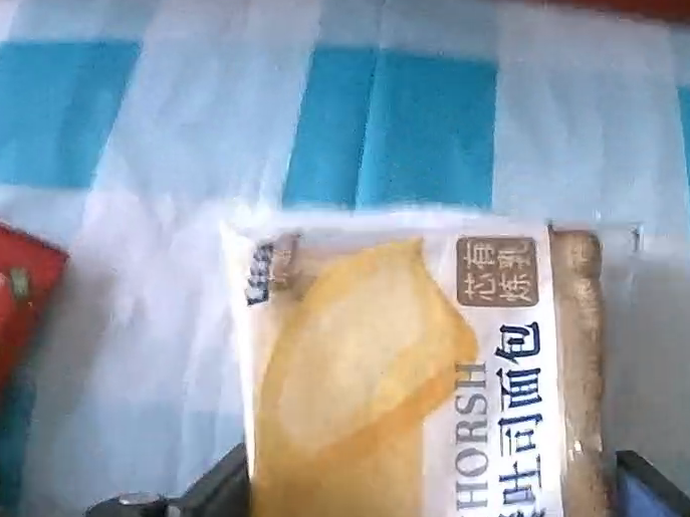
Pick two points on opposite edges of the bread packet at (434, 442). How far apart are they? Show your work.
True size ≈ 6.2 cm
Endpoints: (248, 456), (600, 431)
Size in the image = √((600 - 248)² + (456 - 431)²) = 353 px
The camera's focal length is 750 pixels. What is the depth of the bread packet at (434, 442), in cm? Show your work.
Depth = focal length · true size / size in the image = 750 · 6.2 / 353 = 13.2 cm
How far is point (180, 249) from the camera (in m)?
0.185
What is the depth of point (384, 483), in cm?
12.6
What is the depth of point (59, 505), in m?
0.159
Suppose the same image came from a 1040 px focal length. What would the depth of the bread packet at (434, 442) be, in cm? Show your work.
Depth = focal length · true size / size in the image = 1040 · 6.2 / 353 = 18.3 cm
